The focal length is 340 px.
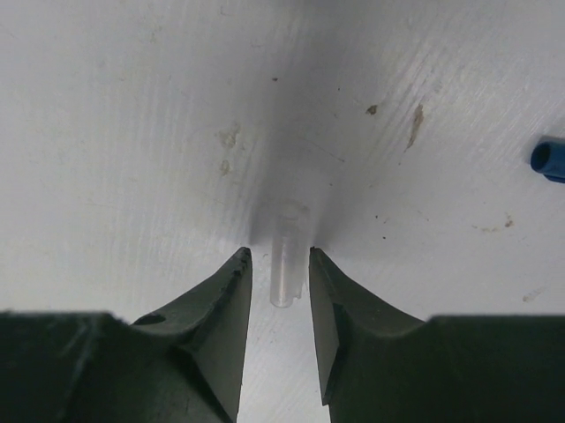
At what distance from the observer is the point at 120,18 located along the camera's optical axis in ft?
0.374

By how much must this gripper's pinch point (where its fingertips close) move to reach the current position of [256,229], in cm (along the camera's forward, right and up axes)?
(0.2, -1.1, 1.1)

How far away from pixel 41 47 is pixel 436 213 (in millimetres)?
160

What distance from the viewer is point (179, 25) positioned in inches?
4.45

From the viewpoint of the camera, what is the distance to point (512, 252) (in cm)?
14.1

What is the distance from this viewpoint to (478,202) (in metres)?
0.132

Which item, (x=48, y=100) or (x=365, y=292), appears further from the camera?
(x=48, y=100)

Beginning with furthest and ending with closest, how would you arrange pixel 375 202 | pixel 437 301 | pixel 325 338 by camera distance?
1. pixel 437 301
2. pixel 375 202
3. pixel 325 338

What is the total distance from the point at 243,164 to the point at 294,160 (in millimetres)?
20

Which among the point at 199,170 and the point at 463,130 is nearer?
the point at 463,130

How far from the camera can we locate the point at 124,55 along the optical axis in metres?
0.120

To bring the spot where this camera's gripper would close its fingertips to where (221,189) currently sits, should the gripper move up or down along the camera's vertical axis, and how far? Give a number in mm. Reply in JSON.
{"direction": "up", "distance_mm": 28}

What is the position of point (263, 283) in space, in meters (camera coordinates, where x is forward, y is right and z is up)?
(0.166, -0.010, -0.034)

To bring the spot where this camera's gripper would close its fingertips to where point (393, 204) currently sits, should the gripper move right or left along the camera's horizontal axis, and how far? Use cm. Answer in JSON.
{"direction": "right", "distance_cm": 4.5}

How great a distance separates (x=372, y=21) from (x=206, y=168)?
7.9 cm

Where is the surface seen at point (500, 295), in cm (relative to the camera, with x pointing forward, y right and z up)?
(15.3, 9.8, -3.7)

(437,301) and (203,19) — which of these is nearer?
(203,19)

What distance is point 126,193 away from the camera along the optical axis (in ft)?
0.490

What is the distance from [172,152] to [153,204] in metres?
0.028

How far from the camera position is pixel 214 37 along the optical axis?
0.373 feet

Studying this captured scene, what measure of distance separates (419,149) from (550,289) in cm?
9.1

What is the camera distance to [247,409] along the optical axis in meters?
0.225

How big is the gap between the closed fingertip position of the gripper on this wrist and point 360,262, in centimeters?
3.6

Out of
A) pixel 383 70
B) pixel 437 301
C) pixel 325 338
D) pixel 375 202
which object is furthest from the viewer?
pixel 437 301

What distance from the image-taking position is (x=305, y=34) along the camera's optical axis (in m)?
0.110

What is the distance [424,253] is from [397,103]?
0.066 metres

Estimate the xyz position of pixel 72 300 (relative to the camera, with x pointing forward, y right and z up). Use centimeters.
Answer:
(19.0, -11.8, -4.8)
